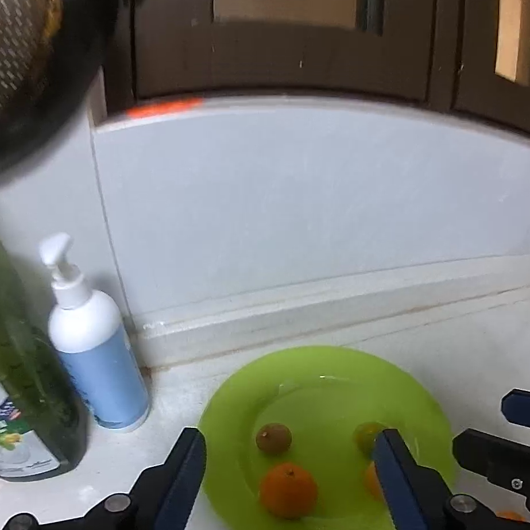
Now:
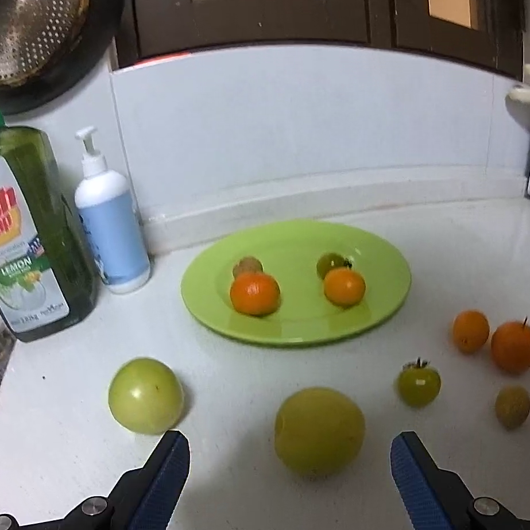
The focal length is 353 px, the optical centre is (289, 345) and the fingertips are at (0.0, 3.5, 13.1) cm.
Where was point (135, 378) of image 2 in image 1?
out of view
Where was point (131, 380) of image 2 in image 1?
out of view
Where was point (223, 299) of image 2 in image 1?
[244, 472]
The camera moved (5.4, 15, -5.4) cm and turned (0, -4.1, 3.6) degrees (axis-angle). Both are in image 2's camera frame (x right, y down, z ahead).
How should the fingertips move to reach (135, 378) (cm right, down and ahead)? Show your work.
Match in image 1: out of view, so can't triangulate
Depth by eye ≈ 20.0 cm
Right of the camera ≈ -9.4 cm
Down from the camera ≈ 2.0 cm
Offset = (right, down, depth) - fingertips = (-9.4, 2.0, 20.0) - (0.0, 3.5, 13.1) = (-9.4, -1.5, 6.9) cm
Between the fingers? no
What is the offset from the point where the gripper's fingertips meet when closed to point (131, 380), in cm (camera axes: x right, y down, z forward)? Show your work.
Match in image 1: out of view, so can't triangulate
Depth by eye ≈ 19.9 cm
Right of the camera ≈ -9.6 cm
Down from the camera ≈ 2.2 cm
Offset = (right, down, depth) - fingertips = (-9.6, 2.2, 19.9) - (0.0, 3.5, 13.1) = (-9.6, -1.3, 6.8) cm
Between the fingers? no
